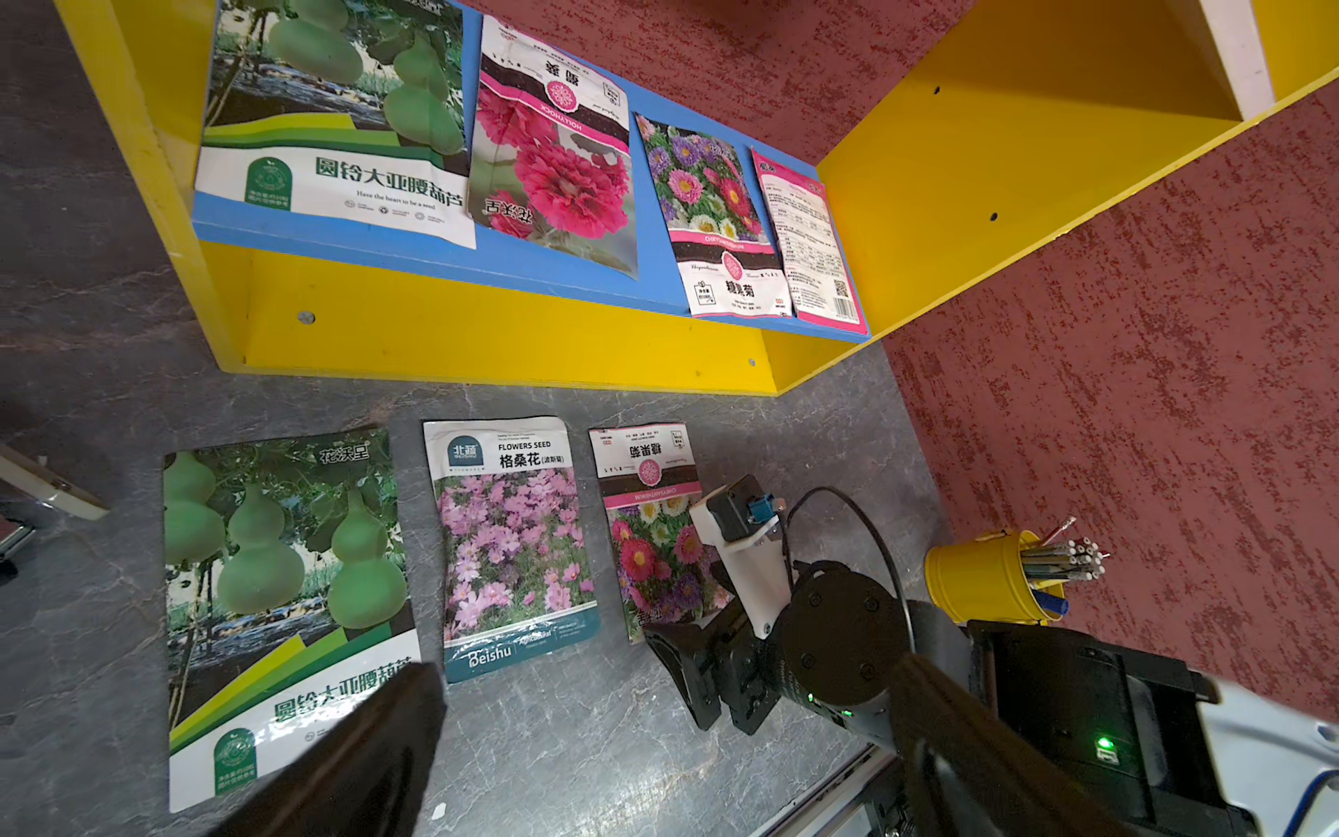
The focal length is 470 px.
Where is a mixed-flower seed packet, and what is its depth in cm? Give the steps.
Pixel: (499, 466)
Edges: (446, 551), (584, 538)
Apparent size = sqrt((584 - 446)^2 + (551 - 538)^2) = 139 px
True size: about 10.4 cm
Depth = focal length * true size / apparent size = 470 * 10.4 / 139 = 35.2 cm
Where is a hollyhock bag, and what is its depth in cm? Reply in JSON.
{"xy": [551, 167], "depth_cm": 30.8}
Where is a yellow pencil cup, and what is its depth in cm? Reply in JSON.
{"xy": [973, 573], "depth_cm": 57.1}
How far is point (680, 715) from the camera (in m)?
0.384
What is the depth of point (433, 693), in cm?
9.4
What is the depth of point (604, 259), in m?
0.306
